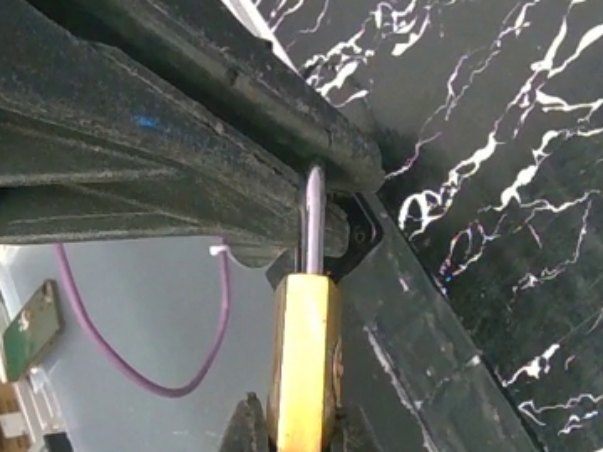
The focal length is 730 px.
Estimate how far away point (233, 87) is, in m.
0.12
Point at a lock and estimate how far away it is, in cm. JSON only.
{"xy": [304, 399], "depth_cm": 12.0}
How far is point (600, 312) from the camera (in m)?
0.41
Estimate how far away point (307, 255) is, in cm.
13.1
